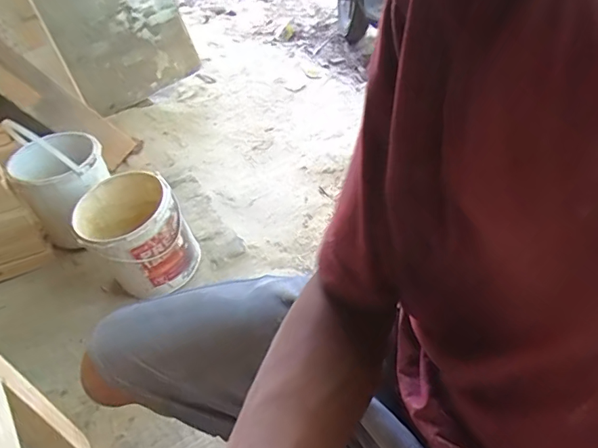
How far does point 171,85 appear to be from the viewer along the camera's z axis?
1.52 metres

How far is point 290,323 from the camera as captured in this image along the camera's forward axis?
329 millimetres

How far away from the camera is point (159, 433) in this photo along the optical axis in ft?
2.46

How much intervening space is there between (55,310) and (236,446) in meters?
0.83

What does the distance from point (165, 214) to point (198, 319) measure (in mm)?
428

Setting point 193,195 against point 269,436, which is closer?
point 269,436

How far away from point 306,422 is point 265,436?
0.03m

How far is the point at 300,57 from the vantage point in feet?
6.37

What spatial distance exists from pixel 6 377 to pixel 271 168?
2.756ft

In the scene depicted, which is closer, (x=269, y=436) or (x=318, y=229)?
(x=269, y=436)

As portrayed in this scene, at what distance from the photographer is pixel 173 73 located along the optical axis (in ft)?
5.01

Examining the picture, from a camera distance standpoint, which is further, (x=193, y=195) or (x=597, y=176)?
(x=193, y=195)

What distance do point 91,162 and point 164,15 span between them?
687 mm

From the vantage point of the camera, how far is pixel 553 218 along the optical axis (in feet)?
0.69

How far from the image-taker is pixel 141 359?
0.48 m

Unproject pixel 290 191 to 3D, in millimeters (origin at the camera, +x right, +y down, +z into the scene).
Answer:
(-22, -86, 1224)

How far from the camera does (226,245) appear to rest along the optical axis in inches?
40.63

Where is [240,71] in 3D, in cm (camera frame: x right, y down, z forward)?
(-21.4, -55.9, 172.6)

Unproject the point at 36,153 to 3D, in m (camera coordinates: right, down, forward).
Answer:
(-0.568, -0.154, 1.056)

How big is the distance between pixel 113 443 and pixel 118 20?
114.2 cm

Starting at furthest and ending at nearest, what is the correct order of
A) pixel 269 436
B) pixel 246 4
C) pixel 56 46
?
pixel 246 4, pixel 56 46, pixel 269 436

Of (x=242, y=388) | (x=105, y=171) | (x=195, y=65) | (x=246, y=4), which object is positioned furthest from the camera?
(x=246, y=4)

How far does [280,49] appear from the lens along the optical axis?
2020mm
